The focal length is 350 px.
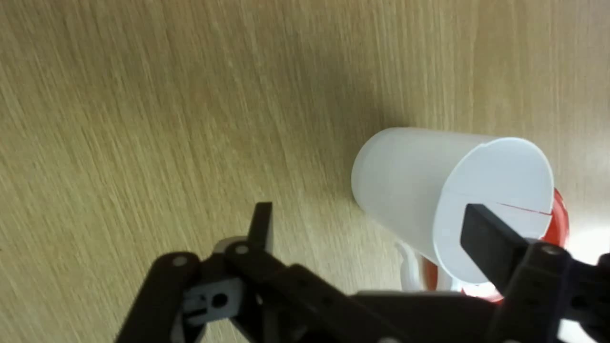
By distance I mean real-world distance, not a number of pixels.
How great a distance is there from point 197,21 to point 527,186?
0.18 metres

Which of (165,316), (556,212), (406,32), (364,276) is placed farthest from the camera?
(556,212)

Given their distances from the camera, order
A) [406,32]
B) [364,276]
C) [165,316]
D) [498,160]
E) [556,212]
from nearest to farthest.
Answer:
1. [165,316]
2. [498,160]
3. [406,32]
4. [364,276]
5. [556,212]

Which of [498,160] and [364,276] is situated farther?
[364,276]

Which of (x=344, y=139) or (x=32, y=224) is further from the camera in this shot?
(x=344, y=139)

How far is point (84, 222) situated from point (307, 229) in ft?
0.40

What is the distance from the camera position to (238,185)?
19.9 cm

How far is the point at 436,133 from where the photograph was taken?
18.5 cm

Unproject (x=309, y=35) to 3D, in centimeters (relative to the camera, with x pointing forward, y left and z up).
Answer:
(19.5, -0.3, 7.7)

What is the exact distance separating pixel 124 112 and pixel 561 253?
0.19m

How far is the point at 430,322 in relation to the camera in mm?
86

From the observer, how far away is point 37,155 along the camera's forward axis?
0.16 meters

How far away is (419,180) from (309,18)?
0.11m

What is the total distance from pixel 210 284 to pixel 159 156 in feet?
0.31

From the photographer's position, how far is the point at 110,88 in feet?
0.55

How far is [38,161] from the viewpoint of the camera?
0.16 meters

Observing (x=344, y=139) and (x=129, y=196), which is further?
(x=344, y=139)

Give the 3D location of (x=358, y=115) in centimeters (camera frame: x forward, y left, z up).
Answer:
(21.6, -3.3, 3.6)

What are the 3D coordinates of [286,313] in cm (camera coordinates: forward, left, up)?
(9.2, 0.5, -3.7)

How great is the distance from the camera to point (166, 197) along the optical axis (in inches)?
7.34

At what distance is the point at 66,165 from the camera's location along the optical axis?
0.17m

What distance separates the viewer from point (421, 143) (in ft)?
0.59

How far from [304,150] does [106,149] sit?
10.4 centimetres
